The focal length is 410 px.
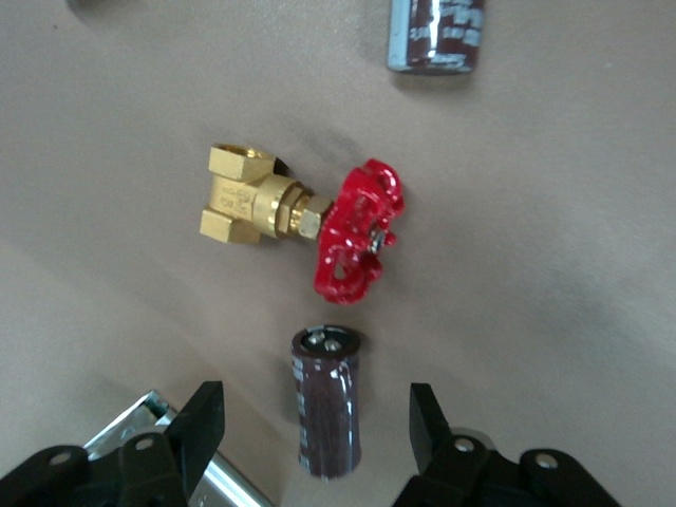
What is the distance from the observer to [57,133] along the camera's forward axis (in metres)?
0.17

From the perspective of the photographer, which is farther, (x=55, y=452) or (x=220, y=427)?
(x=220, y=427)

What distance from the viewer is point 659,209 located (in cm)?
15.4

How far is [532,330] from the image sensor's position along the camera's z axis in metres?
0.17

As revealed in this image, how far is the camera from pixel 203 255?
18.4 cm

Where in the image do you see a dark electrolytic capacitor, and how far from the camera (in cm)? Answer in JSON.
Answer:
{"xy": [329, 401], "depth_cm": 16.5}

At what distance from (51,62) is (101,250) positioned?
0.08 meters

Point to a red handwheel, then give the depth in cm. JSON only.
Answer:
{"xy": [353, 233], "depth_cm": 12.5}

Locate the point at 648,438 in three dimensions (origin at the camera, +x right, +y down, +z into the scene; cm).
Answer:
(13.9, 8.2, 18.4)

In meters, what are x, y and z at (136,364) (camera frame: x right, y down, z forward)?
(-0.104, 0.055, 0.207)

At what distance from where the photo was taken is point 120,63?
0.16 meters

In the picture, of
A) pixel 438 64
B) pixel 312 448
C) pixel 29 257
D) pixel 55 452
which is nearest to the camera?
pixel 55 452

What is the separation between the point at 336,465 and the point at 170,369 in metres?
0.10

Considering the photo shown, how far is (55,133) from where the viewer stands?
0.574ft

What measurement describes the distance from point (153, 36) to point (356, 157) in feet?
0.30

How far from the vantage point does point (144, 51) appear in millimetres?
160

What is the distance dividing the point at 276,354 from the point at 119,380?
8.8cm

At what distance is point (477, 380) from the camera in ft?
0.61

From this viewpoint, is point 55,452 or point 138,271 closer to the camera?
point 55,452
